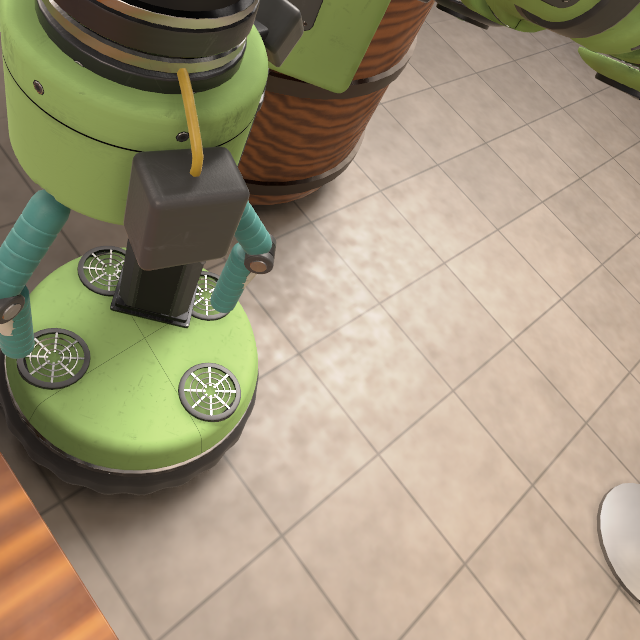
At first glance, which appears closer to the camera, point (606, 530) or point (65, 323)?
point (65, 323)

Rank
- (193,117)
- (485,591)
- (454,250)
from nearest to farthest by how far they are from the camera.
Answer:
(193,117)
(485,591)
(454,250)

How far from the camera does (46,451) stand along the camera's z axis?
1.212 m

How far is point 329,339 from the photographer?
1775 mm

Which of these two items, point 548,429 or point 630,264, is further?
point 630,264

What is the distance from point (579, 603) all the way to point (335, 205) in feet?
4.665

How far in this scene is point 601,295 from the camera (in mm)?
2358

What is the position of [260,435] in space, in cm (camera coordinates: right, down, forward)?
(-15.5, 30.0, 154.2)

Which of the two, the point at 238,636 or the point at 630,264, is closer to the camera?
the point at 238,636

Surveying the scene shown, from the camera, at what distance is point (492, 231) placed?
2.314m

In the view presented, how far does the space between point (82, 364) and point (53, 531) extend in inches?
14.58

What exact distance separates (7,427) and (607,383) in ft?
6.222

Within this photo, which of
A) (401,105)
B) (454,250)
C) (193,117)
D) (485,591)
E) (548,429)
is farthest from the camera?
(401,105)

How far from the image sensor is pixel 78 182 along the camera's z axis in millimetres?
193

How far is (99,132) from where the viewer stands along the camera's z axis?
0.174 meters

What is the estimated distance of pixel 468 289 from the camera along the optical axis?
82.69 inches

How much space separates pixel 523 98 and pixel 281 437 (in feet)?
7.387

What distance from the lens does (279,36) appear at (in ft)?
0.856

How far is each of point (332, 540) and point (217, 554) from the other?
0.289 m

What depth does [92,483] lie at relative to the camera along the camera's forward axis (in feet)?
4.070

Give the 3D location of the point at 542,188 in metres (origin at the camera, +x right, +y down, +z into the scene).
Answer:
(0.972, -0.574, 2.590)

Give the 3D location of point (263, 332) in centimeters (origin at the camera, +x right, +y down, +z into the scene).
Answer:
(-16.2, 3.6, 170.4)

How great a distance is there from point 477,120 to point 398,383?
1.489 meters
